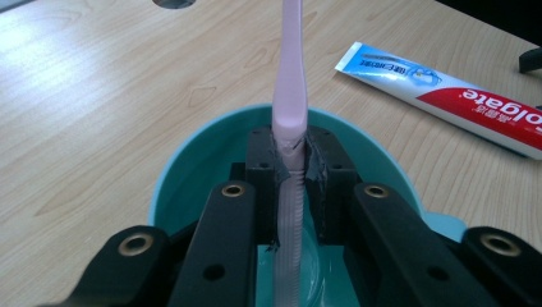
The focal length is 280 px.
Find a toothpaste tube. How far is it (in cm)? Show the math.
Pixel: (449, 86)
Edges: (437, 115), (453, 77)
Size in pixels = sqrt((453 - 437)**2 + (115 - 77)**2) = 41 px
Physical size ~ 3.7 cm
Depth = focal length * physical size / size in pixels = 280 * 3.7 / 41 = 25.3 cm
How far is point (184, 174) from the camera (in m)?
0.104
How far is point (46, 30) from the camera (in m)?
0.260
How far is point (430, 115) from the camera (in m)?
0.257
